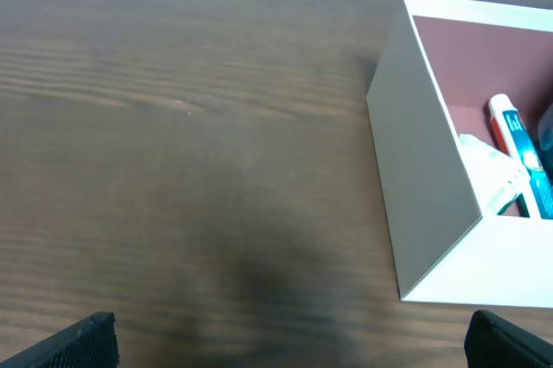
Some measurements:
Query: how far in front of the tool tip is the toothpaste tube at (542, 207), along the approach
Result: Approximately 6.2 inches.
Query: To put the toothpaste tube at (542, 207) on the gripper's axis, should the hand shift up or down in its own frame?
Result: Down.
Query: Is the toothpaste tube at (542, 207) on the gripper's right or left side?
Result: Right.
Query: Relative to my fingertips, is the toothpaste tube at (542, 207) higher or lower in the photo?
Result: Higher.
